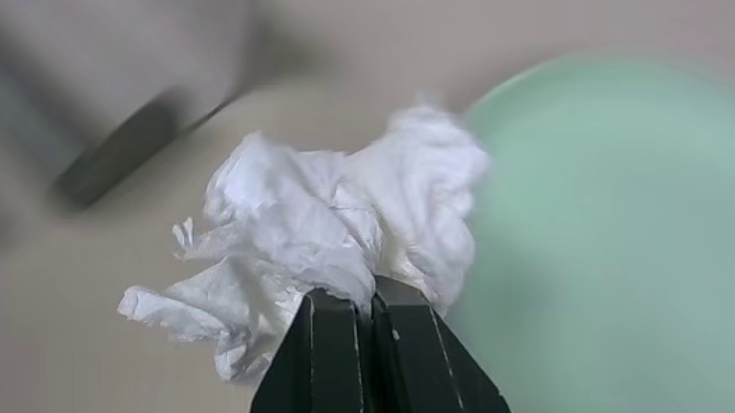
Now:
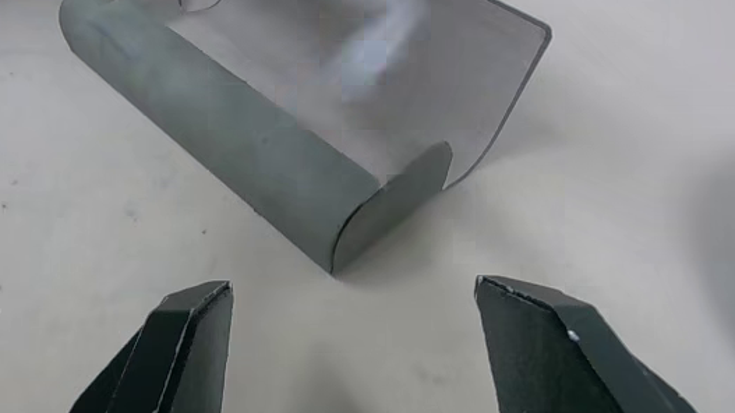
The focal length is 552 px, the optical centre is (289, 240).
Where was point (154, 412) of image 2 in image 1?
on the gripper
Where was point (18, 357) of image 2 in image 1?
out of view
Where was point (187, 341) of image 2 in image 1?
on the gripper
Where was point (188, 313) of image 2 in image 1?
on the gripper
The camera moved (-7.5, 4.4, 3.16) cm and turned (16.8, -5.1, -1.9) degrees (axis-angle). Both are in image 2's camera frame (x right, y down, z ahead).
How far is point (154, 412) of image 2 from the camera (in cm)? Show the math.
In image 1: it moves with the camera, so can't triangulate
Estimated depth: about 6.3 cm
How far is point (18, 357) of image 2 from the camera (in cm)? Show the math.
In image 1: out of view, so can't triangulate
Estimated depth: about 13.1 cm
